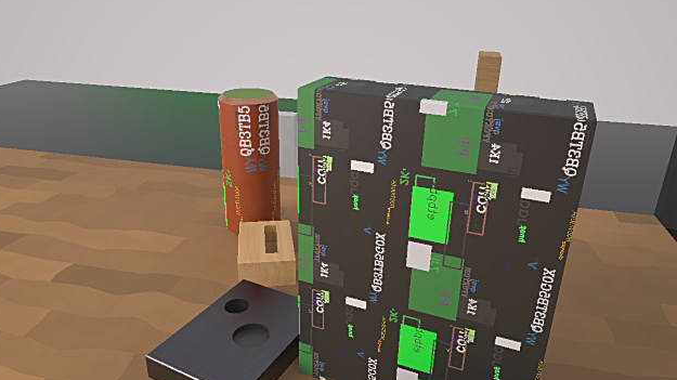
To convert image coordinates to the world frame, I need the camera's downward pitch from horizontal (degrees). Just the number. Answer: 23
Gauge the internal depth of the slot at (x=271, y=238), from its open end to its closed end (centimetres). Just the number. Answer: 1.7
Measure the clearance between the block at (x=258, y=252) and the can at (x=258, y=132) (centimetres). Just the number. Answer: 0.7
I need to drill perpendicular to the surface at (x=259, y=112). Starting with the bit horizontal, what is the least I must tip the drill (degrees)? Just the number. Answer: 0
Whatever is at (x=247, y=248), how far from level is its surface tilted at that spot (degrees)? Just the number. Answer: 0
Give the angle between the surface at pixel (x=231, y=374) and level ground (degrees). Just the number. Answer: 0
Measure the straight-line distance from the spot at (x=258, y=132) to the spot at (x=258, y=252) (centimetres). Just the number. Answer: 10.5
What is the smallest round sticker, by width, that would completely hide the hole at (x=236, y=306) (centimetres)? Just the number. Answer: 1.7
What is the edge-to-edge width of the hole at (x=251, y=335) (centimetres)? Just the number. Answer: 2.4
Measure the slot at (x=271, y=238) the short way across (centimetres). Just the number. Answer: 1.1
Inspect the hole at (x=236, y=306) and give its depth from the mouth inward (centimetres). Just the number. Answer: 0.7
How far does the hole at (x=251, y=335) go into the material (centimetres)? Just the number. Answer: 0.4
